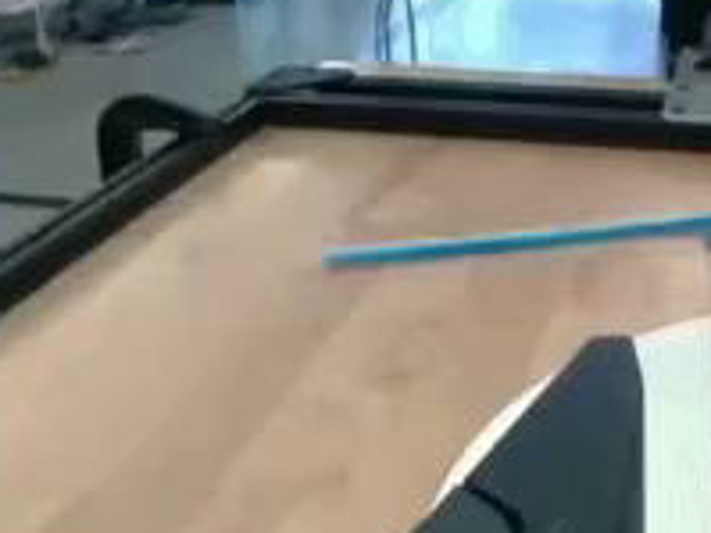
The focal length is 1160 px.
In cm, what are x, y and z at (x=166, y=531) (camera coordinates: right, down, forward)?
(-6.1, 8.8, 41.3)

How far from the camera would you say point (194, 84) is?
13.355 ft

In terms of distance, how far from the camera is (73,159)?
342.1cm

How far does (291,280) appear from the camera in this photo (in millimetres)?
593

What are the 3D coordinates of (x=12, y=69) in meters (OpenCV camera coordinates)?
(-1.192, -0.706, 4.330)

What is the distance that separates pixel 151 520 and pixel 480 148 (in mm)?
402

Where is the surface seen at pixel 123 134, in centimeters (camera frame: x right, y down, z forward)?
(-14.6, -8.7, 77.9)

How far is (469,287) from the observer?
0.57m

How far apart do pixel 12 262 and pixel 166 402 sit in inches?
5.82

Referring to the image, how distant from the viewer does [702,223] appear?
62.0cm

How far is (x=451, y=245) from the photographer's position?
613mm

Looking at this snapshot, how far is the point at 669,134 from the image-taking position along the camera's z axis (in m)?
0.74

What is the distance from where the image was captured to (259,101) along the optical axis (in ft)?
2.71

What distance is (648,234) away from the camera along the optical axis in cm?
61.6
